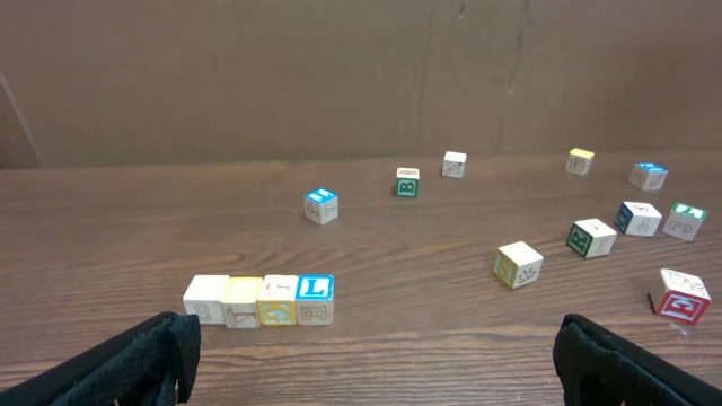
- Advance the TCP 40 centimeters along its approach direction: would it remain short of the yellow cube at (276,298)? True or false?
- false
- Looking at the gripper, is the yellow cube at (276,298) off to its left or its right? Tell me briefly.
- Looks like left.
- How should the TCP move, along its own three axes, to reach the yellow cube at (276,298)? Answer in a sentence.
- Move the gripper 6.8 centimeters to the left, 12.5 centimeters down and 16.1 centimeters forward.
